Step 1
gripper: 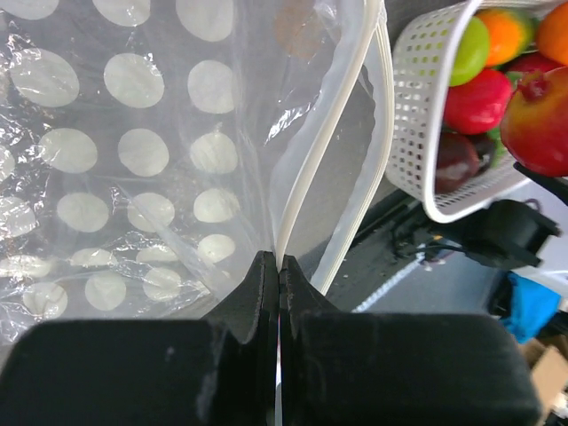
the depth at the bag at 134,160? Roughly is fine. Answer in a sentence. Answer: The camera is 260 millimeters from the bag at 134,160.
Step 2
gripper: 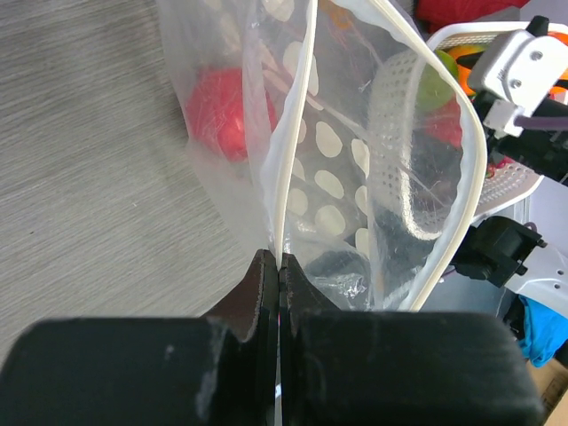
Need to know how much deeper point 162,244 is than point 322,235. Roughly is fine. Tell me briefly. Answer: Close to 145 millimeters.
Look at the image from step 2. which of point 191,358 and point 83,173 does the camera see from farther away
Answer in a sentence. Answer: Point 83,173 sits farther back.
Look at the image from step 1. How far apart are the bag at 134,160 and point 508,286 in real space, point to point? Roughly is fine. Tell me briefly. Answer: Straight line: 887 millimeters.
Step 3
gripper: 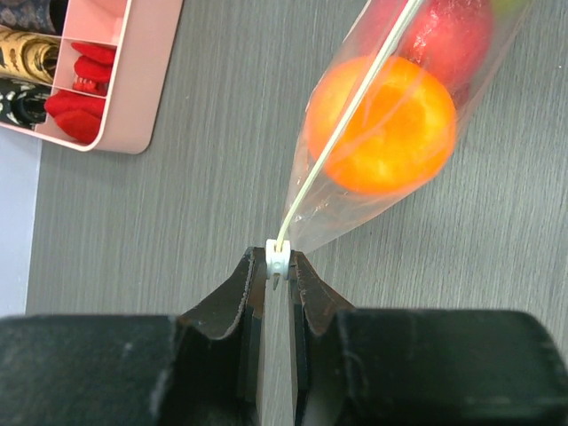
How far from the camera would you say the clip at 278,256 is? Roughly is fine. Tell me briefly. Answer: Approximately 134 millimeters.
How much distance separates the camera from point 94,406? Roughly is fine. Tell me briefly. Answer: Looks like 29 millimeters.
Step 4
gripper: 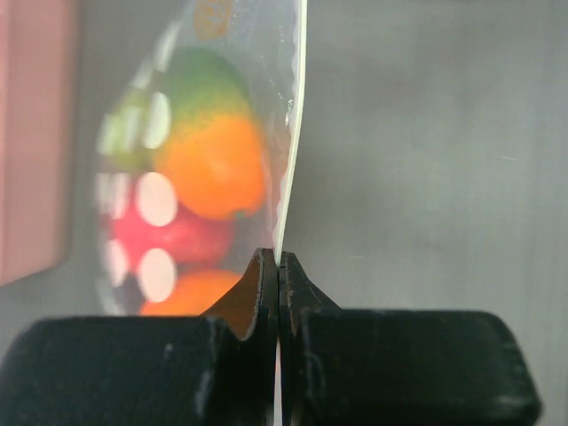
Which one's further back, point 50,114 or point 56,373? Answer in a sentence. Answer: Point 50,114 sits farther back.
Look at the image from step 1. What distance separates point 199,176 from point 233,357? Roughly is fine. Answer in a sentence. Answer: My estimate is 259 millimeters.
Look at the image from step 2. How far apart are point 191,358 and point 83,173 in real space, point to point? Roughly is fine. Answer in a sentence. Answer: My estimate is 303 millimeters.
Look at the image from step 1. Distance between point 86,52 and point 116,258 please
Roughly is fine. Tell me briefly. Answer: Close to 150 millimeters.
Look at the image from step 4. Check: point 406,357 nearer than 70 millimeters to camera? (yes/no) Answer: Yes.
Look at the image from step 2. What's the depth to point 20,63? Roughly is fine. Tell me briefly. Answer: 246 millimeters or so.
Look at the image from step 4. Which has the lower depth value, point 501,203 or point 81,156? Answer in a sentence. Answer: Point 501,203 is in front.
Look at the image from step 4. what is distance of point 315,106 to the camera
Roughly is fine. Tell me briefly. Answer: Depth: 301 millimeters.
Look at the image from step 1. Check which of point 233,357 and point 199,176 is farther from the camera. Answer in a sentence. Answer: That's point 199,176.
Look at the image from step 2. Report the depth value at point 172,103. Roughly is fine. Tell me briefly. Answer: Somewhere near 307 millimeters.
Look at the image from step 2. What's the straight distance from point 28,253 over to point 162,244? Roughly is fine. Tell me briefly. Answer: Around 107 millimeters, point to point.
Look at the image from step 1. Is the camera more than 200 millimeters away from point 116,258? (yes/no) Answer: Yes.
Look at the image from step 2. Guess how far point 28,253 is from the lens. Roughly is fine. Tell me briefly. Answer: About 282 millimeters.
